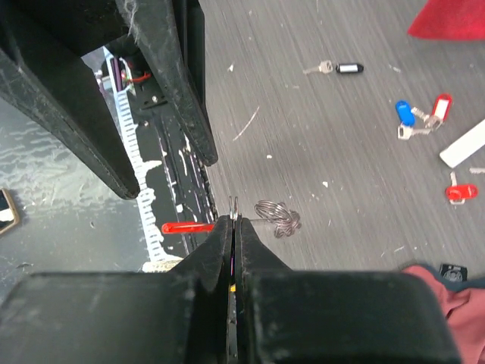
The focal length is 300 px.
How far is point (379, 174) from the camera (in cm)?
49.2
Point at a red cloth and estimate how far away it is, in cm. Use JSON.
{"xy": [443, 19], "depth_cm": 36.0}
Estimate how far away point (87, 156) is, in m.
0.116
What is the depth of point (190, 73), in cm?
13.3
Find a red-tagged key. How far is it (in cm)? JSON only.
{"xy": [462, 191], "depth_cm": 46.5}
